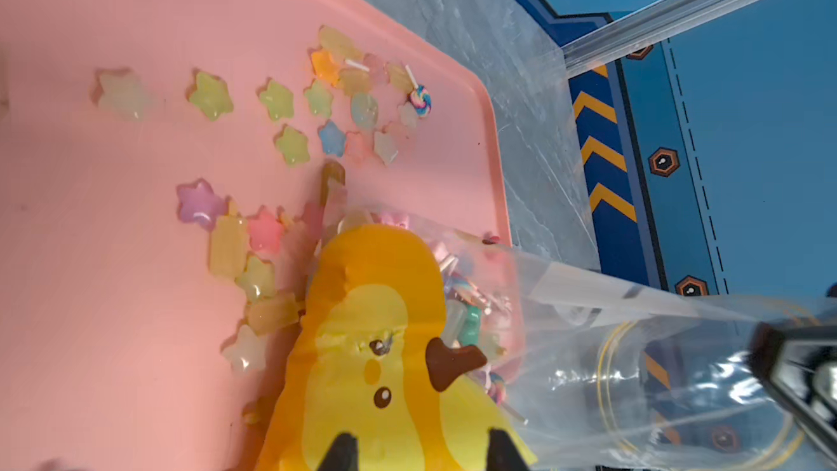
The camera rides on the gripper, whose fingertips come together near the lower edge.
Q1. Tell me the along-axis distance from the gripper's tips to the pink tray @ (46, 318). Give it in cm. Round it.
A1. 5

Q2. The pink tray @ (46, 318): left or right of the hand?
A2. left

